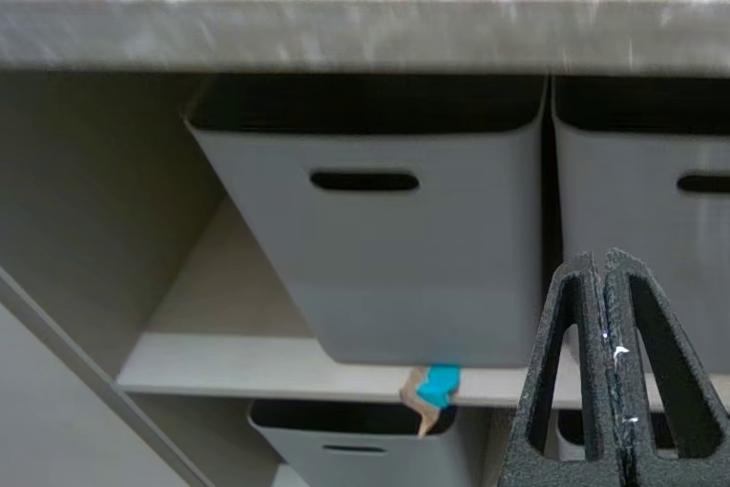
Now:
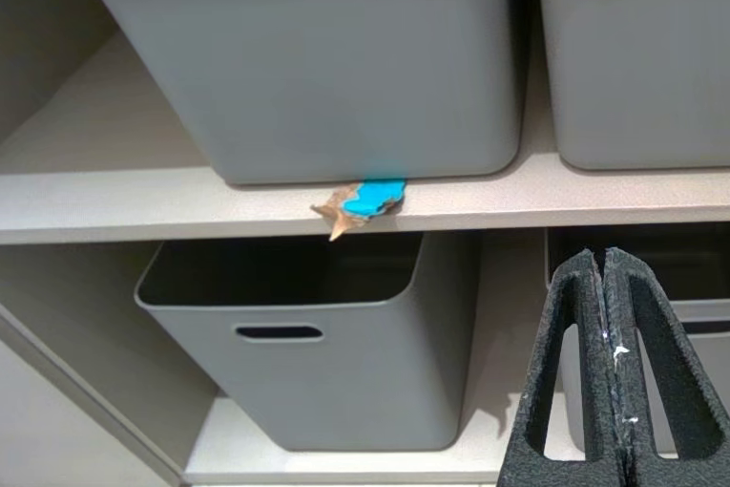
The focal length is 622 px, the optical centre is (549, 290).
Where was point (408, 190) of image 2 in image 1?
[463, 375]
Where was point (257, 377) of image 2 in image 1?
[328, 471]
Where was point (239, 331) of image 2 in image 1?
[324, 446]
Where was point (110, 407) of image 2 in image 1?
[211, 486]
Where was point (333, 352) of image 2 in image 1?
[392, 462]
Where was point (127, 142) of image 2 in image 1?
[252, 309]
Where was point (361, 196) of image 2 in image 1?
[430, 379]
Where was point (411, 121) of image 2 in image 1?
[470, 339]
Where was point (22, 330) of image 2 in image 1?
[164, 439]
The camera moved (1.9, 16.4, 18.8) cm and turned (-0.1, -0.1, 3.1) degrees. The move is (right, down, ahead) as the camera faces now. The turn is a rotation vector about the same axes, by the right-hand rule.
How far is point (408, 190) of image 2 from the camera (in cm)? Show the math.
In image 1: (463, 375)
Lens distortion: small
Without the rotation = (463, 375) rotated by (0.1, 0.1, -3.1) degrees = (469, 378)
Shift in y = 378 − 190 = 188 px
Pixels from centre = 378 − 290 = 88 px
Depth = (focal length × move down − pixels from centre × move ahead) / shift = (622 × 16.4 − 88 × 18.8) / 188 = (10200.8 − 1654.4) / 188 = 8546.4 / 188 = 45.5 cm
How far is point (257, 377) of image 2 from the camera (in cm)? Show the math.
In image 1: (328, 471)
Lens distortion: small
Without the rotation = (328, 471) rotated by (0.1, 0.1, -3.1) degrees = (339, 481)
Shift in y = 481 − 377 = 104 px
Pixels from centre = 481 − 290 = 191 px
Depth = (focal length × move down − pixels from centre × move ahead) / shift = (622 × 16.4 − 191 × 18.8) / 104 = (10200.8 − 3590.8) / 104 = 6610 / 104 = 63.6 cm
